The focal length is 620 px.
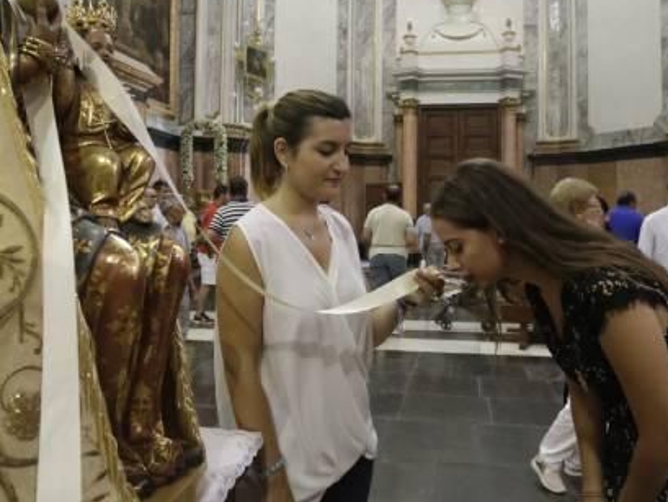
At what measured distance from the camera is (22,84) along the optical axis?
3.96 feet

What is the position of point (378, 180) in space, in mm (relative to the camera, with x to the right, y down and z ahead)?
(954, -1532, 13391)

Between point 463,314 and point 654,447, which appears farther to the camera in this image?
point 463,314

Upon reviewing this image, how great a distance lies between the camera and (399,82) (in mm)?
13187

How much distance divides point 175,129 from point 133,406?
9200 mm

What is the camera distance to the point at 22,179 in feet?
3.61

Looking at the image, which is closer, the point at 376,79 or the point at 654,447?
the point at 654,447

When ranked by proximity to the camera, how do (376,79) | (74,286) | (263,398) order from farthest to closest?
(376,79) > (263,398) > (74,286)

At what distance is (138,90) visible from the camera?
8.50 m

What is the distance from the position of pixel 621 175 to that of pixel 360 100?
5456mm

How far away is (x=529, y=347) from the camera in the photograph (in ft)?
22.2

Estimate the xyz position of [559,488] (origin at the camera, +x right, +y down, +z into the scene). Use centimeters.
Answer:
(118, 124, 328)

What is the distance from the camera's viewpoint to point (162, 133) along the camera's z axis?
30.7 feet

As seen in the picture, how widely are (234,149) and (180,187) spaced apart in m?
1.55

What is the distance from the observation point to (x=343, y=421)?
4.87 feet

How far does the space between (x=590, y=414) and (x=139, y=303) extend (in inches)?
39.4

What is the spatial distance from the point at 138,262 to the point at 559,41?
12906 millimetres

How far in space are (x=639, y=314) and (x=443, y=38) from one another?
13.2 meters

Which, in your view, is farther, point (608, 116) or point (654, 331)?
point (608, 116)

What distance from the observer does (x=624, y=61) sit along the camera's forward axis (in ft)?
35.6

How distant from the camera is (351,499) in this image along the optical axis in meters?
1.56

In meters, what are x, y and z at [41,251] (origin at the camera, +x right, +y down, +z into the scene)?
(-0.49, 0.00, 1.06)

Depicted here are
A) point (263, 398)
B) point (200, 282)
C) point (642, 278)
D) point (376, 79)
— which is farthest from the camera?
point (376, 79)
